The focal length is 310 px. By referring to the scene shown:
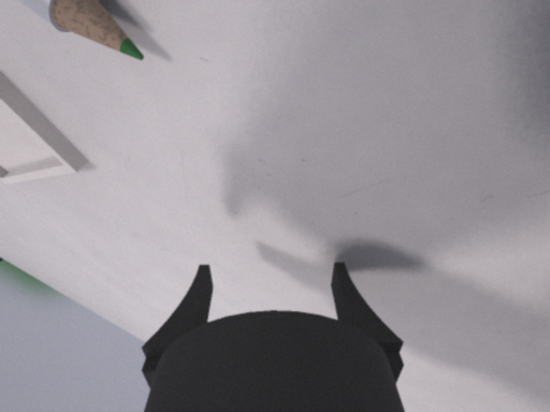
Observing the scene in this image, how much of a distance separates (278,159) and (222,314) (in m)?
0.253

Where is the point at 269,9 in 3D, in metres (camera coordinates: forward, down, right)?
(0.082, -0.052, -0.002)

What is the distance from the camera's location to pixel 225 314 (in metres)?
0.325

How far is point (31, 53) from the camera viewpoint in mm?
138

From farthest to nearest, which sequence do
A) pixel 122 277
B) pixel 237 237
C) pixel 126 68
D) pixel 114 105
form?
1. pixel 122 277
2. pixel 237 237
3. pixel 114 105
4. pixel 126 68

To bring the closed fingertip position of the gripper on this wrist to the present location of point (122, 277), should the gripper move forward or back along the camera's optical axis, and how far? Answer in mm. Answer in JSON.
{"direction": "forward", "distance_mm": 240}

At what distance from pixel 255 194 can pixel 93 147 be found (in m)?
0.103

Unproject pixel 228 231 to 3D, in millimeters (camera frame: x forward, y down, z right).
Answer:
(184, 15, -28)

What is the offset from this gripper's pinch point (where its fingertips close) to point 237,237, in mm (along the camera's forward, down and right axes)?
(26, -16, -21)

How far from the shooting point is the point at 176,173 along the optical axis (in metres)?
0.161

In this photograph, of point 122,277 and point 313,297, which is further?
point 122,277

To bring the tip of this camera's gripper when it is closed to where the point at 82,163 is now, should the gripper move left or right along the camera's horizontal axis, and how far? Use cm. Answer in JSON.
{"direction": "left", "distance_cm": 11.6}

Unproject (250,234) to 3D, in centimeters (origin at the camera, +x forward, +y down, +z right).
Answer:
(17.5, 1.6, -1.4)

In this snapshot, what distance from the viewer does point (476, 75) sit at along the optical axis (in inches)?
2.89

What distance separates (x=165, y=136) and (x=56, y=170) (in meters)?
0.106

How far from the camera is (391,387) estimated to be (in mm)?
90

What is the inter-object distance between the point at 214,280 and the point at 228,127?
0.560 ft

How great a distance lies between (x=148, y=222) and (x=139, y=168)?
0.064m

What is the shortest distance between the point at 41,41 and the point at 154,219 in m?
0.119

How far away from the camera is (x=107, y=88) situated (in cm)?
13.4

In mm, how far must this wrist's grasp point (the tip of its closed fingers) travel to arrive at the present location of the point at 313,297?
57

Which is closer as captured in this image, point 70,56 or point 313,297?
point 70,56

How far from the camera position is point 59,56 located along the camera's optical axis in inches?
5.17

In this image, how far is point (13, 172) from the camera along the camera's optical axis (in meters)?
0.258

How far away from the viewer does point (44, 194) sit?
0.922 ft

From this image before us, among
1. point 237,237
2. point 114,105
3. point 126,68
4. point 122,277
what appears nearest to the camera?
point 126,68
